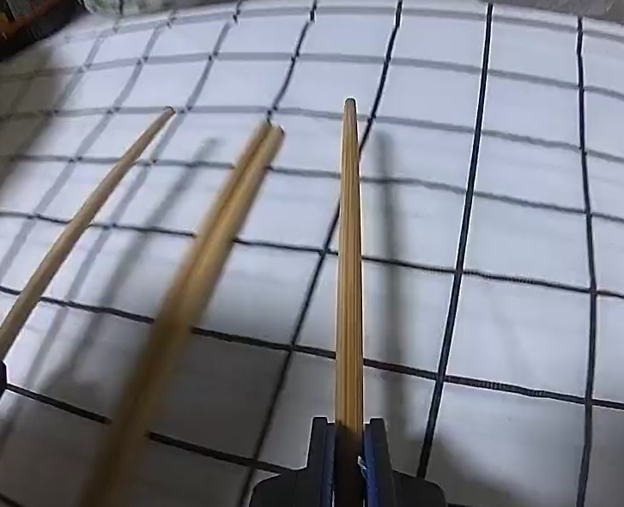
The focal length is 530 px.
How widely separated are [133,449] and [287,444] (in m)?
0.049

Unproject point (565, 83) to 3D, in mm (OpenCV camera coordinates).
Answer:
(118, -84, 222)

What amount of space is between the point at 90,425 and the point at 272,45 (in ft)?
0.677

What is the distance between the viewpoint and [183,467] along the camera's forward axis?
14.5cm

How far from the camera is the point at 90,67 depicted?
0.980ft

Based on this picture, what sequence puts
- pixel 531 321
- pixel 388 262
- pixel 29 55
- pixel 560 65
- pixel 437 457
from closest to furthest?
pixel 437 457, pixel 531 321, pixel 388 262, pixel 560 65, pixel 29 55

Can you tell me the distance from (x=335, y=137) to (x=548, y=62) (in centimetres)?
11.3

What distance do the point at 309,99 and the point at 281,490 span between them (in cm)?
19.4

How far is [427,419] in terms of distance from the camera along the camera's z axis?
5.71 inches

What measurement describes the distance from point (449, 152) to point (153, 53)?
185mm

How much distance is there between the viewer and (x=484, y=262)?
0.175 m

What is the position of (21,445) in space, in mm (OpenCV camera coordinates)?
(-103, 63, 155)

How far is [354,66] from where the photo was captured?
0.249m

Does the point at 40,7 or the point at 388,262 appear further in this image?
the point at 40,7

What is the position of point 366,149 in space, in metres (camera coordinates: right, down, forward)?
(0.022, -0.044, 0.219)

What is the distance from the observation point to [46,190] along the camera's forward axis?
237 millimetres

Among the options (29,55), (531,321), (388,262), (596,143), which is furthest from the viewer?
(29,55)

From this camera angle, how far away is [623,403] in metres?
0.136

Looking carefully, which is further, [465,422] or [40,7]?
[40,7]

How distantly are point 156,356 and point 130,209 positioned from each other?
77mm

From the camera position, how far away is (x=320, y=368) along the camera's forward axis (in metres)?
0.160

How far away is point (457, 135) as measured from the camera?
0.716 ft

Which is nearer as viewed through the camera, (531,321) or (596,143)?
(531,321)
